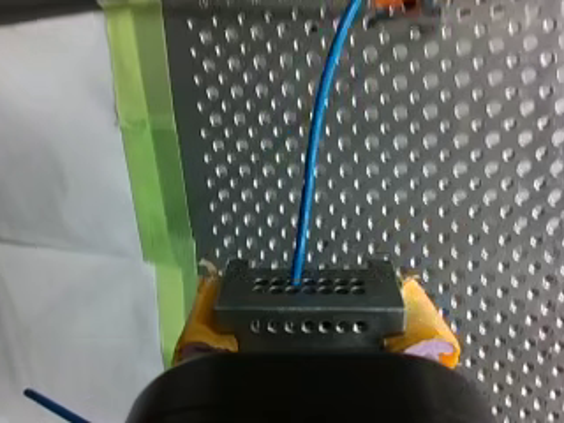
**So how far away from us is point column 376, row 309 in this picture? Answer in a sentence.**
From the viewpoint of this photo, point column 376, row 309 is 4.8 in away.

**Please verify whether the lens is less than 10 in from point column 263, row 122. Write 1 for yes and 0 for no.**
0

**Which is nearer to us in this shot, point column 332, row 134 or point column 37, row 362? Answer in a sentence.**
Of point column 332, row 134 and point column 37, row 362, the shallower in depth is point column 332, row 134.

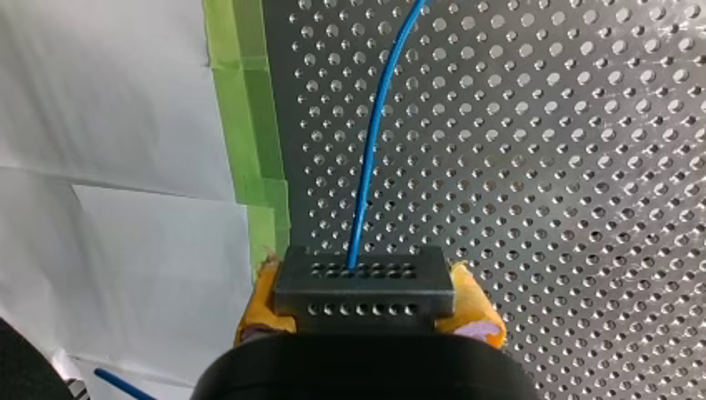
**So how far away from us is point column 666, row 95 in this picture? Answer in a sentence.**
From the viewpoint of this photo, point column 666, row 95 is 13.5 in away.

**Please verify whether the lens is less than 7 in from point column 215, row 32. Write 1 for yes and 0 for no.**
0

